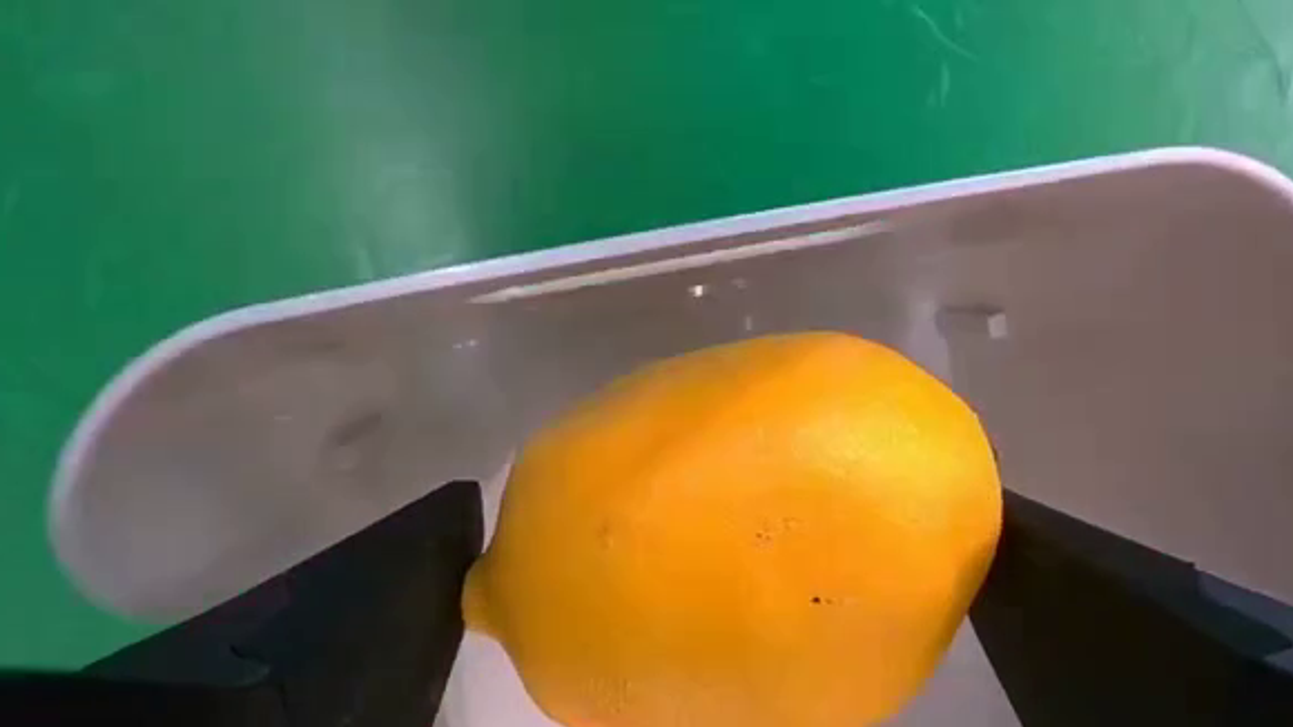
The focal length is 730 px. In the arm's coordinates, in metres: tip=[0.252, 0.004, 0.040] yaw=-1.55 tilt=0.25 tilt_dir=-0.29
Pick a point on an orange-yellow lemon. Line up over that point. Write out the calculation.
Orange-yellow lemon: pixel (747, 547)
Where the gripper would land: (736, 522)
Offset right in the image ~ -0.003 m
Offset up in the image ~ 0.005 m (measured in the arm's xy plane; from this camera angle, the point appears below the landing spot)
Image right, in the arm's axes = (cos(yaw), sin(yaw)) = (cos(-1.55), sin(-1.55)) = (0.021, -1.000)
Image up, in the arm's axes = (-sin(yaw), cos(yaw)) = (1.000, 0.021)
Move = offset right * image right + offset up * image up = -0.003 * (0.021, -1.000) + 0.005 * (1.000, 0.021) = (0.005, 0.003) m
Goal = tip + move = (0.252, 0.004) + (0.005, 0.003) = (0.257, 0.007) m
Length of the move = sqrt(0.005**2 + 0.003**2) = 0.006 m
Lined up to begin with (within 0.02 m)? 0.006 < 0.02, so yes
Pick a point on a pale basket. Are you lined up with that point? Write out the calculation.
Pale basket: pixel (689, 291)
Where the gripper would land: (736, 522)
Offset right in the image ~ -0.002 m
Offset up in the image ~ 0.035 m
Image right, in the arm's axes = (cos(yaw), sin(yaw)) = (cos(-1.55), sin(-1.55)) = (0.021, -1.000)
Image up, in the arm's axes = (-sin(yaw), cos(yaw)) = (1.000, 0.021)
Move = offset right * image right + offset up * image up = -0.002 * (0.021, -1.000) + 0.035 * (1.000, 0.021) = (0.035, 0.003) m
Goal = tip + move = (0.252, 0.004) + (0.035, 0.003) = (0.287, 0.007) m
Length of the move = sqrt(0.035**2 + 0.003**2) = 0.035 m
Lined up (within 0.02 m)? 0.035 >= 0.02, so no
